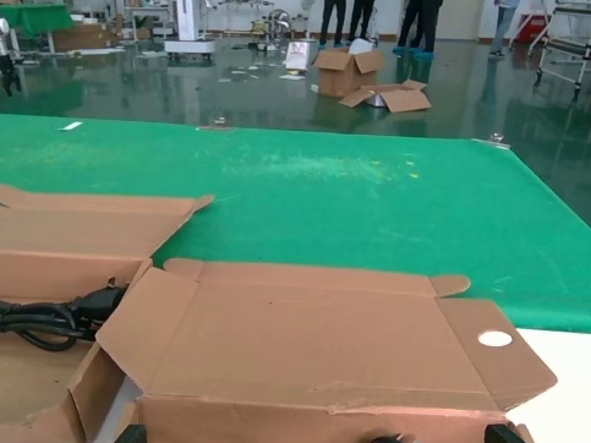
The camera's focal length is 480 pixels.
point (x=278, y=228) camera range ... 0.6 m
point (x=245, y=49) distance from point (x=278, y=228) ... 6.5 m
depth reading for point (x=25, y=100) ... 4.0 m
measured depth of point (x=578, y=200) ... 2.4 m
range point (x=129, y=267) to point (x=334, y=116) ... 3.3 m
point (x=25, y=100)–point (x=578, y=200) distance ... 4.1 m
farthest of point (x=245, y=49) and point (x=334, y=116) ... point (x=245, y=49)
